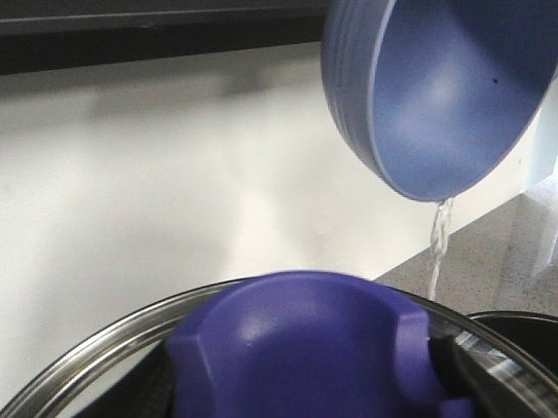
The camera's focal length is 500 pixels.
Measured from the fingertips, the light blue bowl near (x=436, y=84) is 26 centimetres away.
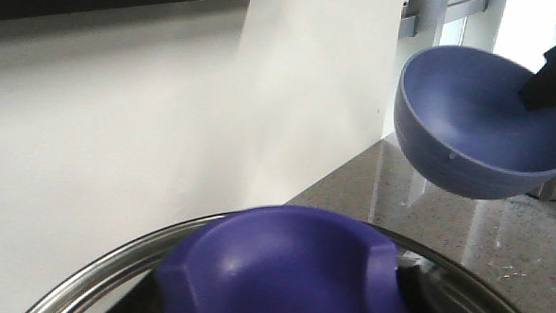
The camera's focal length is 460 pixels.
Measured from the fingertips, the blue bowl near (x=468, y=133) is 37 centimetres away.
